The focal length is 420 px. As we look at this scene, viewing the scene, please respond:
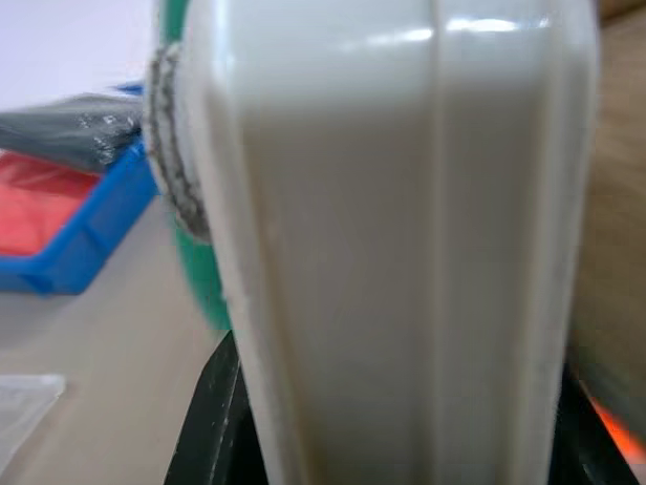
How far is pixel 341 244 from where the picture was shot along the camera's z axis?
0.204 ft

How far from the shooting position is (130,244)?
1.554 feet

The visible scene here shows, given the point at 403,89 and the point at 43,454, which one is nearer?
the point at 403,89

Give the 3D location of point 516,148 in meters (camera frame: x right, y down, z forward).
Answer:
(0.027, -0.013, 0.057)

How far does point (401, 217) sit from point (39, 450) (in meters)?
0.368

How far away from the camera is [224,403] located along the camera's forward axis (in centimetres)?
6.4

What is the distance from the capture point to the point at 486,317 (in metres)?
0.065

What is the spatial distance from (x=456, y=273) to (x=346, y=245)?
0.057ft

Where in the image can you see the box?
(390, 256)

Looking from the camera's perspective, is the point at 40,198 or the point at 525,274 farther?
the point at 40,198

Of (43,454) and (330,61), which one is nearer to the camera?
(330,61)

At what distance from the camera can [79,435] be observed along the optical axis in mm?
307

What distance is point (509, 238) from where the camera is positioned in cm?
6.1

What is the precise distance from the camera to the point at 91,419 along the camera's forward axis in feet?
1.033

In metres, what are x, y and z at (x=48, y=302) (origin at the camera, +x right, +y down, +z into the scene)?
(-0.298, 0.066, 0.447)

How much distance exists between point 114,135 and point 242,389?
1.619ft

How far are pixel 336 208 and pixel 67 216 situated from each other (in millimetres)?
487

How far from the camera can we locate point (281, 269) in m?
0.064
